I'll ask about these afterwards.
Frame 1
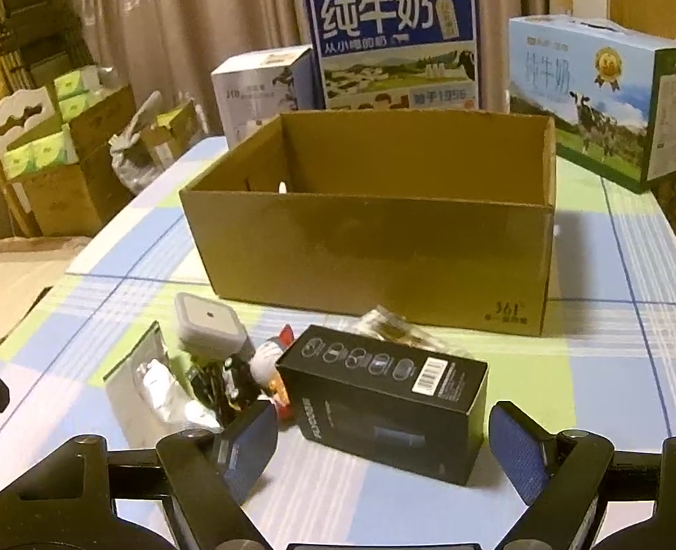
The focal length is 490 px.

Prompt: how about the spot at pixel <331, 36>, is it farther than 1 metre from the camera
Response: no

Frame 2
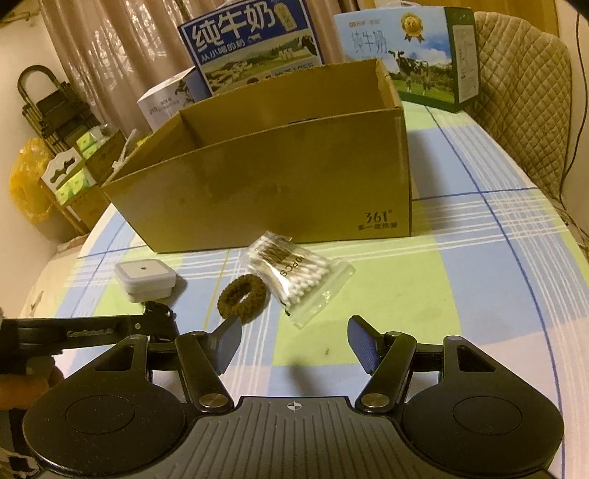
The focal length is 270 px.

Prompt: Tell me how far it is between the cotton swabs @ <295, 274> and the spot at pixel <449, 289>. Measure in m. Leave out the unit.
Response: 0.132

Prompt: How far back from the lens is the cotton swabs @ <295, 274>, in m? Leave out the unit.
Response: 0.236

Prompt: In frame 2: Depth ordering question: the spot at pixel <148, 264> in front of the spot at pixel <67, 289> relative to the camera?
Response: yes

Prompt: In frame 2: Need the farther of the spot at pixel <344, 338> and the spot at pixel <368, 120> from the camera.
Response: spot at pixel <344, 338>

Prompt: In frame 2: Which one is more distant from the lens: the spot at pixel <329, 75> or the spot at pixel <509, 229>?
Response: spot at pixel <329, 75>

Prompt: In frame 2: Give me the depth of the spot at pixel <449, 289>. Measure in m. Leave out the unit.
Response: 0.198

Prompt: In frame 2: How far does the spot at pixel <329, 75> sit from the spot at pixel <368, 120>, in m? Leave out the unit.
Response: 0.212

